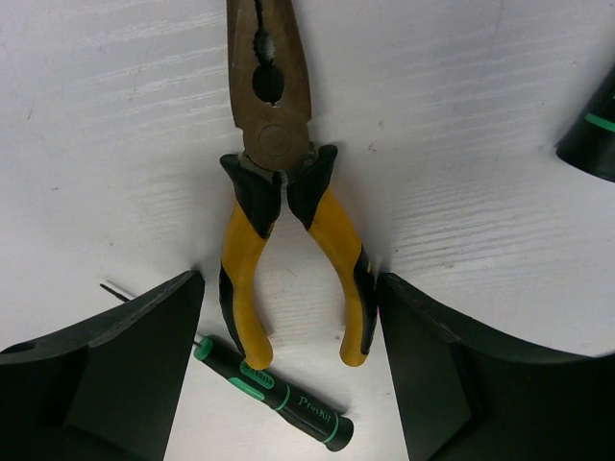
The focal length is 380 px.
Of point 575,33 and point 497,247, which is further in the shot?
point 497,247

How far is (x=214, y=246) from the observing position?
13.8 centimetres

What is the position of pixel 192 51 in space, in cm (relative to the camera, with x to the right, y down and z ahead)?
(-3.0, -4.9, 9.9)

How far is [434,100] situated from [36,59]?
0.363 feet

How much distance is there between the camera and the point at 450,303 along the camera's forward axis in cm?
15.6

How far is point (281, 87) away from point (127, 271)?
0.095m

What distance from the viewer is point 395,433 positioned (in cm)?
22.2

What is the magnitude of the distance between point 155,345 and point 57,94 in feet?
0.252

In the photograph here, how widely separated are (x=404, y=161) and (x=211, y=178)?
0.202 ft

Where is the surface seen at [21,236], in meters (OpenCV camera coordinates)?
(-0.104, 0.000, 0.136)

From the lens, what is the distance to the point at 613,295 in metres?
0.152

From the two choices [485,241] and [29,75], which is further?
[485,241]

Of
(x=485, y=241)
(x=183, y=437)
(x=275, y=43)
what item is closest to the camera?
(x=275, y=43)

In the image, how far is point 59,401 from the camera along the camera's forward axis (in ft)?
0.209

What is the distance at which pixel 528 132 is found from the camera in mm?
112

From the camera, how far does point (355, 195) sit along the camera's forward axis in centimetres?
12.5

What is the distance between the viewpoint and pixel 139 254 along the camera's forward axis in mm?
141

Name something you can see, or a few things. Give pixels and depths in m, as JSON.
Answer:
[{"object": "small black-green screwdriver", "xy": [274, 394], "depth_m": 0.178}, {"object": "pliers", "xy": [274, 183], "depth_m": 0.112}]
